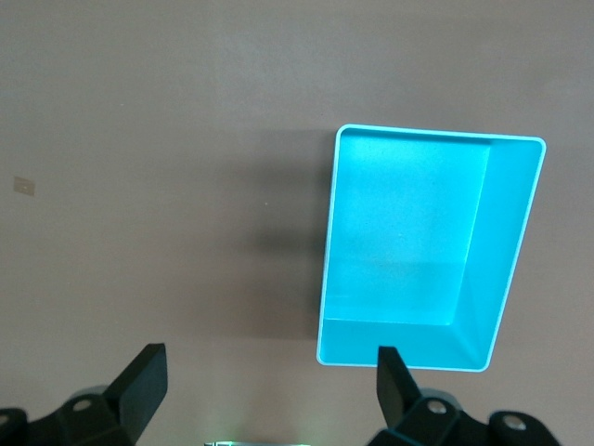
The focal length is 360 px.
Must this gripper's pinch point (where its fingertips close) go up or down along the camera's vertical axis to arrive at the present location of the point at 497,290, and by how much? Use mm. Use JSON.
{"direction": "down", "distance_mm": 28}

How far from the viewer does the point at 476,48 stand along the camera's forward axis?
46.6 centimetres

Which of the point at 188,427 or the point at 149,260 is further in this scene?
the point at 188,427

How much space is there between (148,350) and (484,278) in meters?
0.488

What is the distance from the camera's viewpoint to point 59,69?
0.472 metres

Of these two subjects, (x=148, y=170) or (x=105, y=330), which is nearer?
(x=148, y=170)

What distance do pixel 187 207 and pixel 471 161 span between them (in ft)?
1.363

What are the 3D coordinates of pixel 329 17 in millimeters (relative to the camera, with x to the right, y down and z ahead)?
(38, -265, 455)

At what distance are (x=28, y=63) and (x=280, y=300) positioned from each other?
479 millimetres

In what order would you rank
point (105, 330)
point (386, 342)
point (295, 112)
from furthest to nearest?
point (105, 330)
point (386, 342)
point (295, 112)

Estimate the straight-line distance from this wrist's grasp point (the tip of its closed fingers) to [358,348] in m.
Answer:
0.390

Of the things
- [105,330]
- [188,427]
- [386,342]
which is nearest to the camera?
[386,342]

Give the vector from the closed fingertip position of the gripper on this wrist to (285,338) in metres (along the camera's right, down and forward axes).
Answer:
(-0.012, 0.129, 0.431)

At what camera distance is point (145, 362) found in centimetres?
13.1

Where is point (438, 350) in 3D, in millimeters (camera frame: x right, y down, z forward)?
(206, 187, 529)

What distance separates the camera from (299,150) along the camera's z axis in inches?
19.87

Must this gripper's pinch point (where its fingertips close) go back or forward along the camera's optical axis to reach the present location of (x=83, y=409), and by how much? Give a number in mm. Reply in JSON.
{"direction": "back", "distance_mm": 60}

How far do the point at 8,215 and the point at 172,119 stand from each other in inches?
11.50

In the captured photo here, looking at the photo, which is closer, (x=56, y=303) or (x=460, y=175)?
(x=460, y=175)

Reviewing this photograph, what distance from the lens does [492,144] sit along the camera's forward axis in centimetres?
49.7

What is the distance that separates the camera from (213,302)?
1.885ft

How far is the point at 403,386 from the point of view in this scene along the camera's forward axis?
0.382 feet

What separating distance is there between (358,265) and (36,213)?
0.490 metres

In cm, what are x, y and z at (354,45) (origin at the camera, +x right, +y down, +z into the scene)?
(7.1, -23.3, 46.5)

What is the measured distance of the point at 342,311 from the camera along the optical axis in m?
0.579

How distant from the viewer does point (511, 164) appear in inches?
17.97

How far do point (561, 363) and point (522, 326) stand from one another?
0.110 m
